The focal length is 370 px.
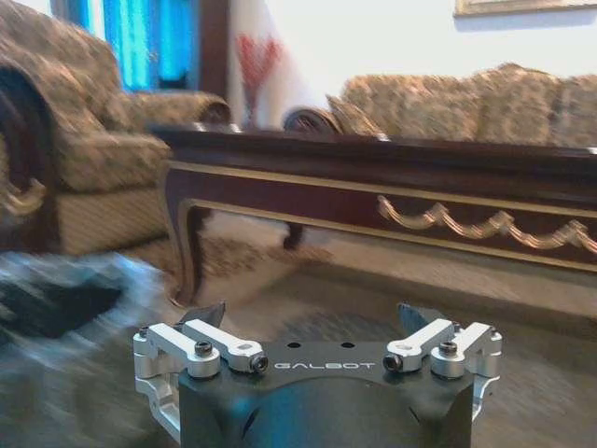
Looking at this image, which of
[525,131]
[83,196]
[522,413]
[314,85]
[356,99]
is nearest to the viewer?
[522,413]

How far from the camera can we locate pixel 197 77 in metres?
2.920

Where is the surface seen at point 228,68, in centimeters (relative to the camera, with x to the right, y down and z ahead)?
(-57.7, -139.0, 320.4)

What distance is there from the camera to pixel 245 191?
2.929ft

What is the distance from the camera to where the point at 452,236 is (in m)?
0.712

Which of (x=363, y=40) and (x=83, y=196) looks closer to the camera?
(x=83, y=196)

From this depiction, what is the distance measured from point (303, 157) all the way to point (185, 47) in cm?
271.7

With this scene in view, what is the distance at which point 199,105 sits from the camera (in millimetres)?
1693

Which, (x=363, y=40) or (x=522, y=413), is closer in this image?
(x=522, y=413)

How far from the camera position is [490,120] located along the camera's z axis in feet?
7.102

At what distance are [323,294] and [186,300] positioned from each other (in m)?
0.441

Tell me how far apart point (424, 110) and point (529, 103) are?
58.5cm

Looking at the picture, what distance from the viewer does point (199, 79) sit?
2.935 meters

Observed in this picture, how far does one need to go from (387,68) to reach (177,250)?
7.469 feet

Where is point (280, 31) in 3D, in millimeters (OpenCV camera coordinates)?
(-109, -1588, 2956)

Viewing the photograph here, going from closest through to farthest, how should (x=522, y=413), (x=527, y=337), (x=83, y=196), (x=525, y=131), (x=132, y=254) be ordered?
(x=522, y=413) < (x=527, y=337) < (x=83, y=196) < (x=132, y=254) < (x=525, y=131)

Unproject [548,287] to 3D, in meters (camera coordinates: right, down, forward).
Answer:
(0.992, 0.240, 1.412)

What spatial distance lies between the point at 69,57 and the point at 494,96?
7.552 ft

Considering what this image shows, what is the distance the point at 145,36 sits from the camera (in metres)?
3.100

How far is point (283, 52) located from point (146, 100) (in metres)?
1.560

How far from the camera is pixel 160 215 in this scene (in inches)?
62.42

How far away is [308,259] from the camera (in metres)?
1.564

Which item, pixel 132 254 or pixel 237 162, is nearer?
pixel 237 162
